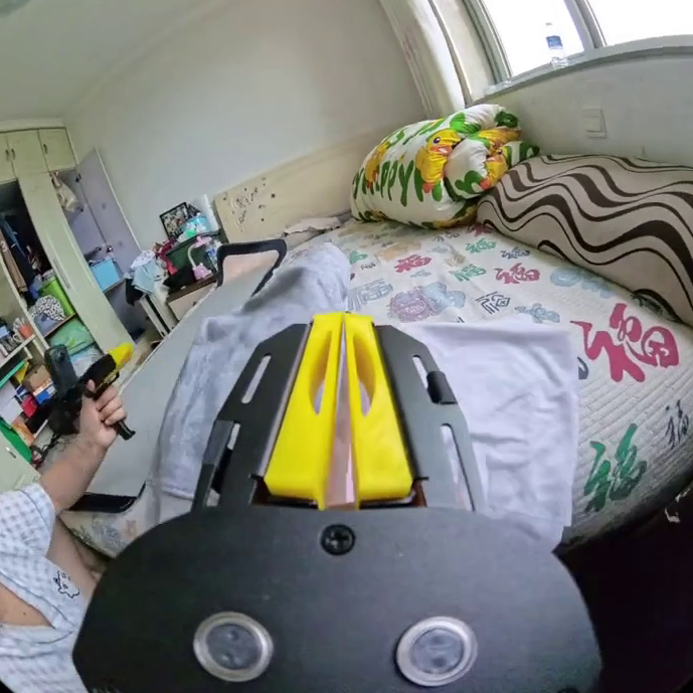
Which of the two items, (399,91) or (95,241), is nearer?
(399,91)

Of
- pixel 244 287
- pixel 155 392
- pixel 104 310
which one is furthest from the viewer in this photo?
pixel 104 310

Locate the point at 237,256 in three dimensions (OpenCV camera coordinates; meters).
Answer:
(-0.823, -0.667, 1.964)

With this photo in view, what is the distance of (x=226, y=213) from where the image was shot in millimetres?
2399

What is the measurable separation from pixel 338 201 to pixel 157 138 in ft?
6.66

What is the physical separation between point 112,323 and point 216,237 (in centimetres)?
158.1

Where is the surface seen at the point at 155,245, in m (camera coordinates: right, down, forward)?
(-1.924, -0.971, 2.323)

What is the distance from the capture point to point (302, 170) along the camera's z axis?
2215 mm

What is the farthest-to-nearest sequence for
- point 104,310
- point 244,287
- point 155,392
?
point 104,310
point 244,287
point 155,392

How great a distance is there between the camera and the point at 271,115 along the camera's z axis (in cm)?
193.9

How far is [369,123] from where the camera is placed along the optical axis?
1.98 metres

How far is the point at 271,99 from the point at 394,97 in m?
1.11

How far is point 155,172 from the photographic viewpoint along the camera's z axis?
2159 mm

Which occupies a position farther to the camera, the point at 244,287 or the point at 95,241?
the point at 95,241

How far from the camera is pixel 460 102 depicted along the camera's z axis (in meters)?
1.09

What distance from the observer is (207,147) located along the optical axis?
6.813 feet

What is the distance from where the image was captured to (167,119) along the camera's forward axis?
185.5 cm

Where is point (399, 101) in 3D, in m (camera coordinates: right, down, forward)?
(0.482, -2.105, 1.844)

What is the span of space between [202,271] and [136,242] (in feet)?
4.03

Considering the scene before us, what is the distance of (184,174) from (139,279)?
1.14 meters

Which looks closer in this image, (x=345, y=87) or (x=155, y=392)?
(x=155, y=392)

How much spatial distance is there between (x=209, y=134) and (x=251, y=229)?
3.484ft

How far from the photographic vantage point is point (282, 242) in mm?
2047
